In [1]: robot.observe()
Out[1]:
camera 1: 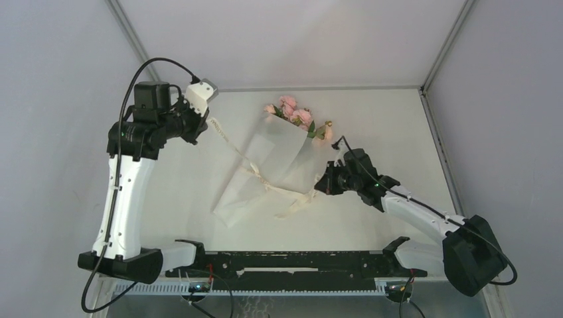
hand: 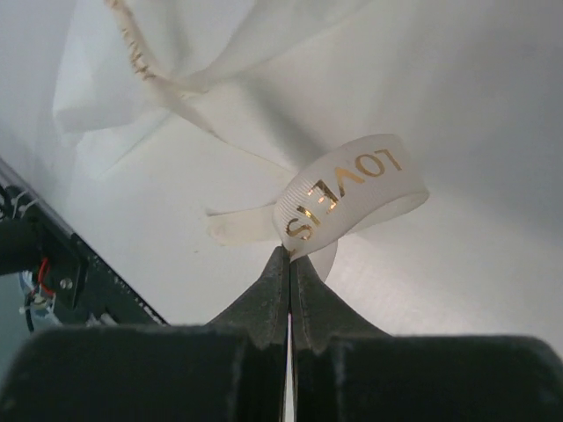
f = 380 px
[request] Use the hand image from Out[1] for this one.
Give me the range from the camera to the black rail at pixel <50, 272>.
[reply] About 0.459 metres
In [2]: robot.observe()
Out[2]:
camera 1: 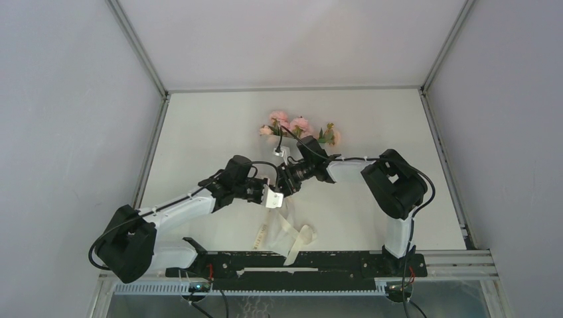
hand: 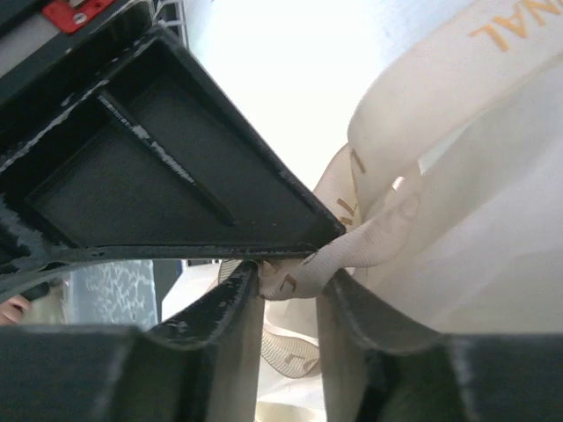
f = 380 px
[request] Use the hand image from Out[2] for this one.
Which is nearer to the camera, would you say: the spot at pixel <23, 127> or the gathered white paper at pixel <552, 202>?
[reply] The spot at pixel <23, 127>
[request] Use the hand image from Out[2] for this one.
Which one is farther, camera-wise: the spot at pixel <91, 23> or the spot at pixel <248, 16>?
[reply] The spot at pixel <248, 16>
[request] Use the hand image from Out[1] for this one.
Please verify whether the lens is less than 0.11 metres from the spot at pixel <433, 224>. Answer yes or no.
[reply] No
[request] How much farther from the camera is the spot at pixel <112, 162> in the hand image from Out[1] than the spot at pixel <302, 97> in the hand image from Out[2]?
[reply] 0.147 metres
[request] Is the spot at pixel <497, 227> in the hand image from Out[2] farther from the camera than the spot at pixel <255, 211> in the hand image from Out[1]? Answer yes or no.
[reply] No
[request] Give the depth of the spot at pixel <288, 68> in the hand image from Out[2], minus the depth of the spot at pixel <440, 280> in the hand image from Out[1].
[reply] 0.040 metres
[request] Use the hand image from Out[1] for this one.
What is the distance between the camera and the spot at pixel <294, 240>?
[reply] About 0.122 metres
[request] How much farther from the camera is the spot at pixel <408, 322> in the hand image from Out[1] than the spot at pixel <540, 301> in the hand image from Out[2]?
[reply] 0.090 metres
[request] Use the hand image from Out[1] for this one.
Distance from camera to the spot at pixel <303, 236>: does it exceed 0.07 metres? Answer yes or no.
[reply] Yes
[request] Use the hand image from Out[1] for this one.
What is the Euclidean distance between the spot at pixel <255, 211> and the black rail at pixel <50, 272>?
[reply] About 0.321 metres
